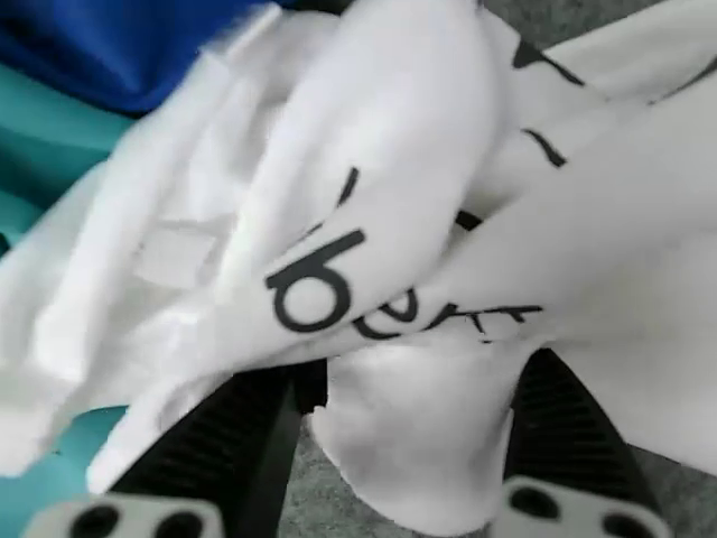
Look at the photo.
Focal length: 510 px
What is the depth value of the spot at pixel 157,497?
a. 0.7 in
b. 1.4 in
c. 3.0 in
c.
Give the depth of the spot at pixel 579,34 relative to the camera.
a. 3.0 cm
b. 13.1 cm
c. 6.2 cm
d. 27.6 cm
b.
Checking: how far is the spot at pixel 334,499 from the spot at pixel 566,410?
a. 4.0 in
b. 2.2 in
a.
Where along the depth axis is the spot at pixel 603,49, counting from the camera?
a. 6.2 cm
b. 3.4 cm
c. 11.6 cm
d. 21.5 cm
c.
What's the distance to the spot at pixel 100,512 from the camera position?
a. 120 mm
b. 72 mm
b.
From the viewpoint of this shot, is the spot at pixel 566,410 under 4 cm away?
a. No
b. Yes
a.
